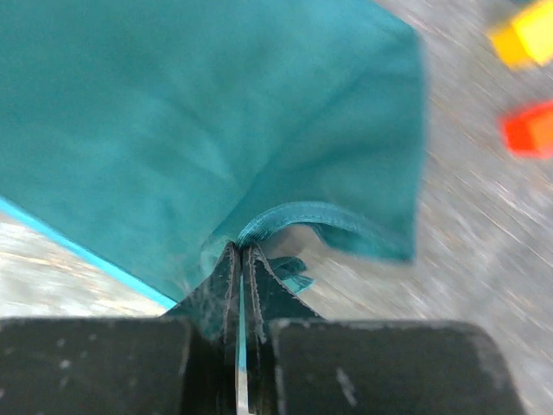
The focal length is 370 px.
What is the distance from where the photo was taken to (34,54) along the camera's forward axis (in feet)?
0.720

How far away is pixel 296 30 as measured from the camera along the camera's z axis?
0.236 metres

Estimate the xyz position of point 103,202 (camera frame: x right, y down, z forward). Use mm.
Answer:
(-118, -3, 245)

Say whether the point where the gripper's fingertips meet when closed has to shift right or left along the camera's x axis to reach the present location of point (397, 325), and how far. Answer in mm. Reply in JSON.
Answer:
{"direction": "right", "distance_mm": 25}

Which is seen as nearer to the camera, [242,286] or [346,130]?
[242,286]

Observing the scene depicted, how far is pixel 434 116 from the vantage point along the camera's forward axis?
0.857 feet

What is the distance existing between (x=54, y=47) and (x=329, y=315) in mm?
262

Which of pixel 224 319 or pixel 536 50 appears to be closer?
pixel 224 319

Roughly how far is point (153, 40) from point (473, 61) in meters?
0.208

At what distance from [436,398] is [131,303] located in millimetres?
268

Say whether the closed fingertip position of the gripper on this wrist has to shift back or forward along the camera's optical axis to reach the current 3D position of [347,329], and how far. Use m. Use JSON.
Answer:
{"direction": "back", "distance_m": 0.115}

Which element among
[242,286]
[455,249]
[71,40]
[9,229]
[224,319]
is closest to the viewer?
[224,319]

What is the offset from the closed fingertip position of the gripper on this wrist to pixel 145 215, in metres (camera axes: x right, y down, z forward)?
(-0.077, -0.012, 0.102)

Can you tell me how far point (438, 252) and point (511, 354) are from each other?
0.379ft

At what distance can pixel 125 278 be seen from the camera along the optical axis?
0.259m

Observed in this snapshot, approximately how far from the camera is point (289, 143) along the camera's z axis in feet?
0.826

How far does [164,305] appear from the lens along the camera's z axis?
0.878 ft

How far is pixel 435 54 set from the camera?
25.2cm

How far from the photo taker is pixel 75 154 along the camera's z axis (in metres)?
0.236

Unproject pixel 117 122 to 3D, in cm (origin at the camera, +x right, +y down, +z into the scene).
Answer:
(-10.4, -5.5, 23.5)

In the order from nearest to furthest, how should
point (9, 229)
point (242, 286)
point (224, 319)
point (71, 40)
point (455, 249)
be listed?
point (224, 319)
point (242, 286)
point (71, 40)
point (9, 229)
point (455, 249)

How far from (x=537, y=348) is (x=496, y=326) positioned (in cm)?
4.4

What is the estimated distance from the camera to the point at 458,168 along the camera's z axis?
0.272m

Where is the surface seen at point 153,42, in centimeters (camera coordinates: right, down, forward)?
(-7.7, -10.3, 22.7)

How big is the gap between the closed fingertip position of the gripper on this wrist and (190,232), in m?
0.118

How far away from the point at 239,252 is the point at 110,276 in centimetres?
16.8

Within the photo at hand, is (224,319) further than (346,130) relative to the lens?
No
